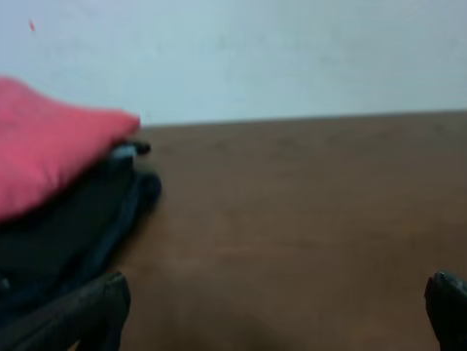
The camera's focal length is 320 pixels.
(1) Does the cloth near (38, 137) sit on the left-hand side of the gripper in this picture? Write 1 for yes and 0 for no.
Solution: 1
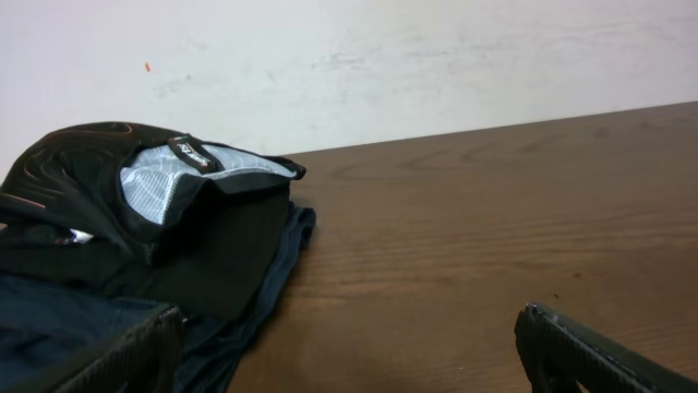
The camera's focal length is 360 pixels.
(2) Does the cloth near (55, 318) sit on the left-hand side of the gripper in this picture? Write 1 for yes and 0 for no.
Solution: 1
